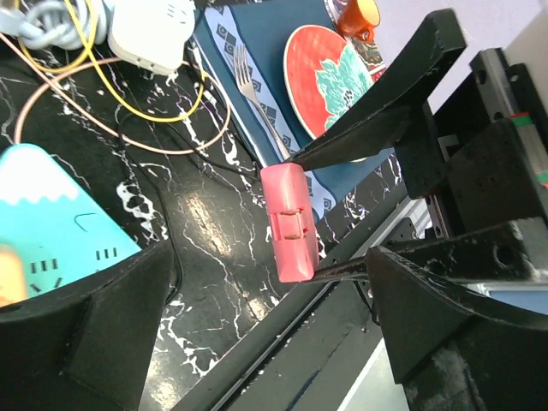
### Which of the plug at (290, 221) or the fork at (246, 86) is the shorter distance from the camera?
the plug

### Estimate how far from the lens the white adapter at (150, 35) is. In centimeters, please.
~30.7 centimeters

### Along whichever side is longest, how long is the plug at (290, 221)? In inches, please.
~2.4 inches

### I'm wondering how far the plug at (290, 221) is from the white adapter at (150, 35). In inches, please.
~9.8 inches

